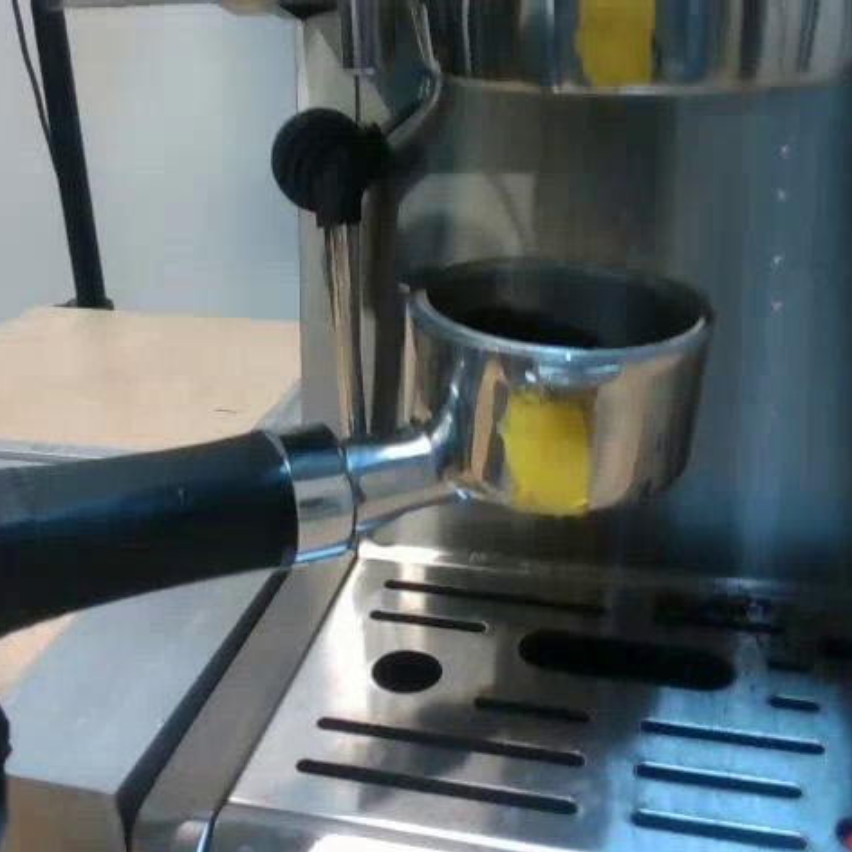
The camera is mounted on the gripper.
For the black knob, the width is 2.8 centimeters.
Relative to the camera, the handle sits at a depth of 18.4 centimeters.
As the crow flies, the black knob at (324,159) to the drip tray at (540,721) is 15.6 centimeters.
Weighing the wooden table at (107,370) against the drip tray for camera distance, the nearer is the drip tray.
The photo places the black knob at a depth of 29.2 centimeters.
